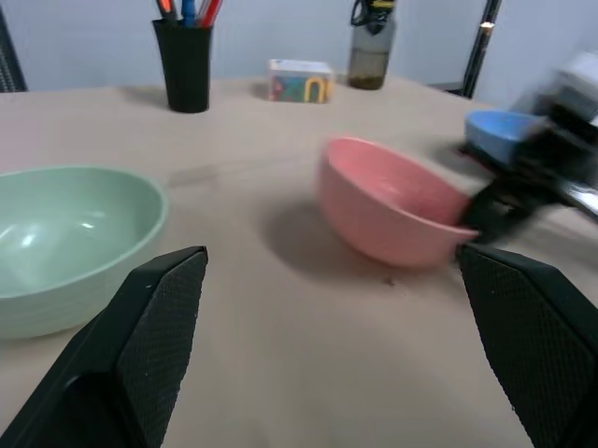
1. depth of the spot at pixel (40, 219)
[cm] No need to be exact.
25 cm
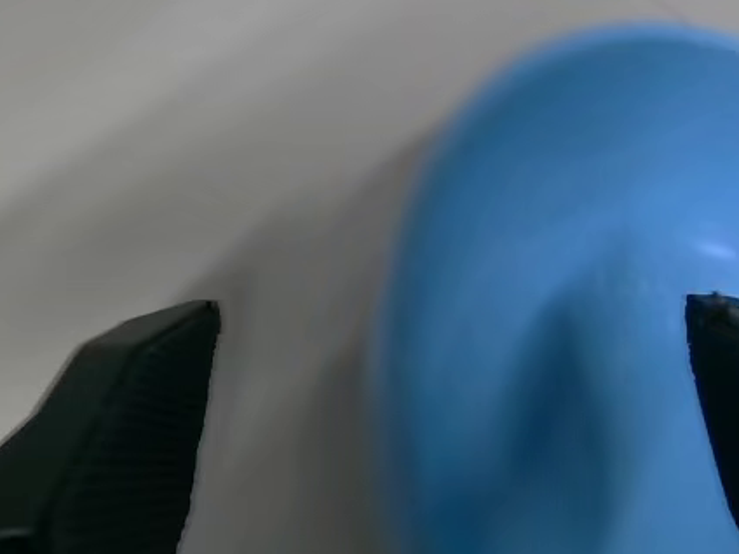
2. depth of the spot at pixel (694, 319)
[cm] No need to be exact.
10 cm
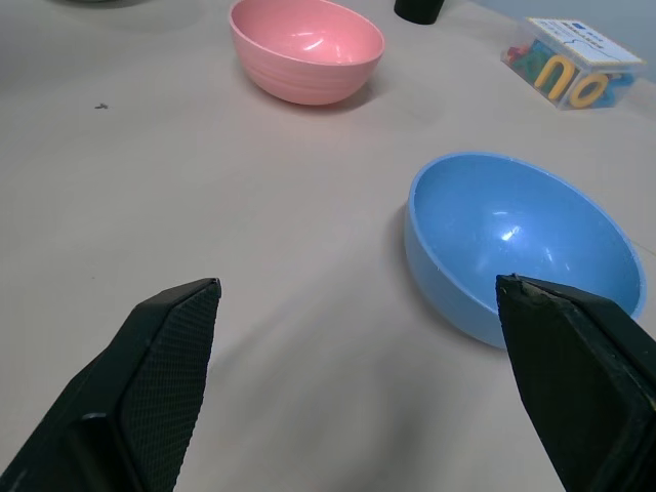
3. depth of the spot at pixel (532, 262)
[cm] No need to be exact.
26 cm
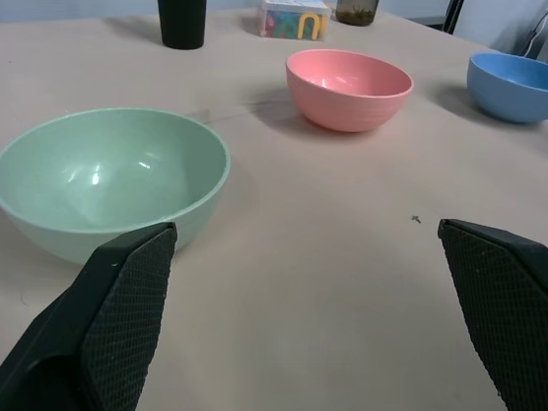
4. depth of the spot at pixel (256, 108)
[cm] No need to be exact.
43 cm
